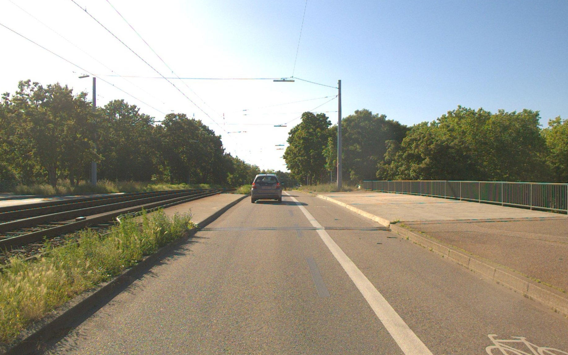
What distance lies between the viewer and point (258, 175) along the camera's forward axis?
86.3 feet

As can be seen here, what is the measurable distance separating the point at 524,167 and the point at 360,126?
2088cm

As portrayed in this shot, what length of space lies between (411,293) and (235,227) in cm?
824

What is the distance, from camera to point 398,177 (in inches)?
1750

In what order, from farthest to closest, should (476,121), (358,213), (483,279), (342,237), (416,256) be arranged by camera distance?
(476,121), (358,213), (342,237), (416,256), (483,279)

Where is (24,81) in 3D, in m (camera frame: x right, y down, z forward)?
(-20.21, -7.16, 38.80)

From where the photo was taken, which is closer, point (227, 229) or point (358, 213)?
point (227, 229)

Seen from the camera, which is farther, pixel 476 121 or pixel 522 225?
pixel 476 121

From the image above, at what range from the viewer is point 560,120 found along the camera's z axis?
7857 centimetres

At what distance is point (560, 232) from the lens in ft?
37.6

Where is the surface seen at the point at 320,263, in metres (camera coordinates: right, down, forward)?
(0.65, 1.43, 8.69)

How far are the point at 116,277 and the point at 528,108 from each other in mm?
64687

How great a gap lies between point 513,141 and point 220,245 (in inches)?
2215

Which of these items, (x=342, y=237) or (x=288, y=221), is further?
(x=288, y=221)

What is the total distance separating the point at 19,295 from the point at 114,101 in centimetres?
7988

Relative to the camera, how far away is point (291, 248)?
10.3 metres

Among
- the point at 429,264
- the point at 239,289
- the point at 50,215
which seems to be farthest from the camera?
the point at 50,215

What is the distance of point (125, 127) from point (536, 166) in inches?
2347

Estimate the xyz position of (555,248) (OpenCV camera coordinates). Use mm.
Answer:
(4960, 1244, 9050)

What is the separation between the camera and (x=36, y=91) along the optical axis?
41.8m

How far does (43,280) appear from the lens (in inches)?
202

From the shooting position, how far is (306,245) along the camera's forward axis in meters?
10.7

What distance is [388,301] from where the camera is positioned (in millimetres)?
6094
